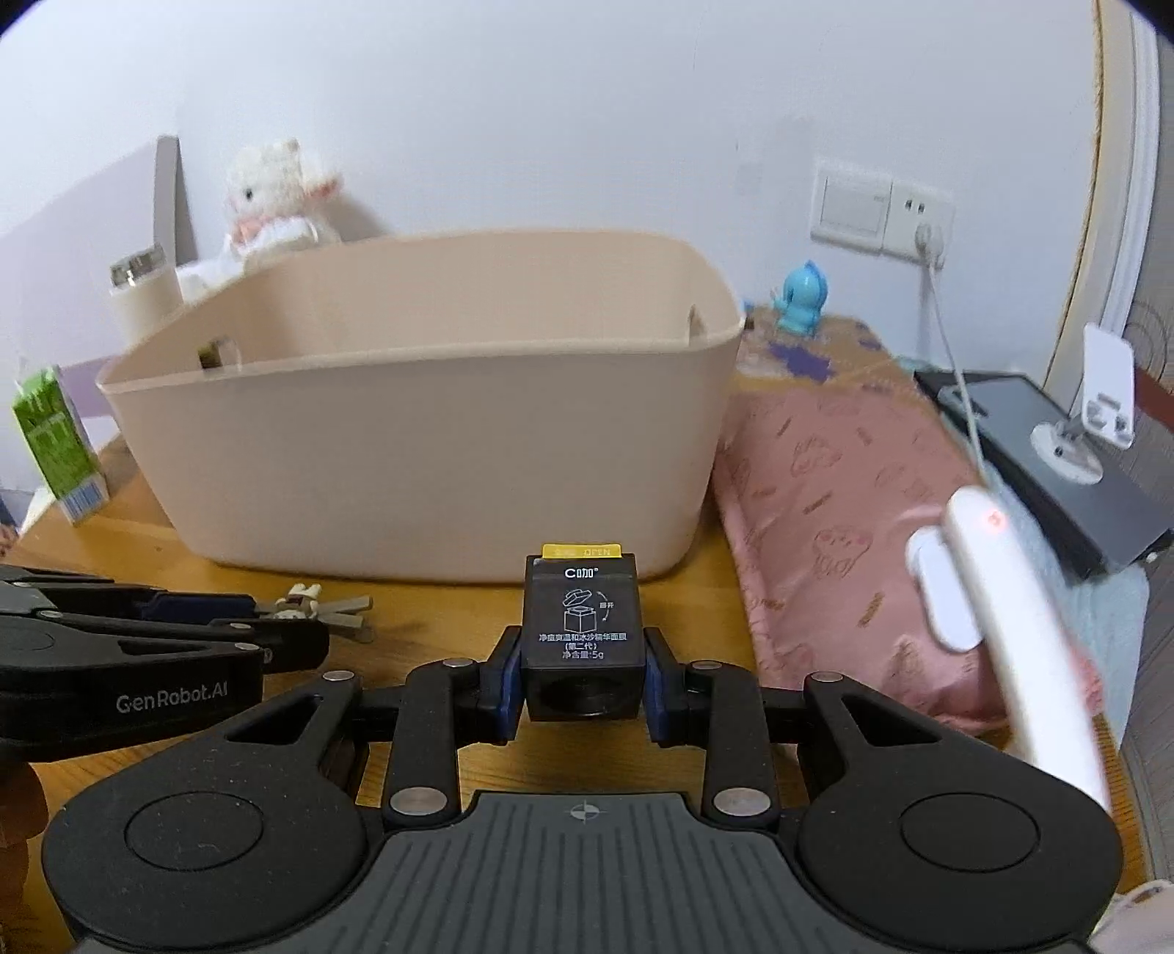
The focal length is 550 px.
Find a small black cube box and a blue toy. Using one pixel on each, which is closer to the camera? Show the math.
Small black cube box: pixel (584, 639), depth ≈ 12.3 cm
Blue toy: pixel (800, 294), depth ≈ 46.6 cm
Depths: 12.3 < 46.6
Closer to the camera: small black cube box
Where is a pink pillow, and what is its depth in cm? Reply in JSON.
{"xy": [844, 514], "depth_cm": 19.4}
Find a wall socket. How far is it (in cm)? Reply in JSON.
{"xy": [881, 210], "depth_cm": 45.9}
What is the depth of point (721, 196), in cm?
48.6
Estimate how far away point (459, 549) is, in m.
0.21
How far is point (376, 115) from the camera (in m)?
0.45
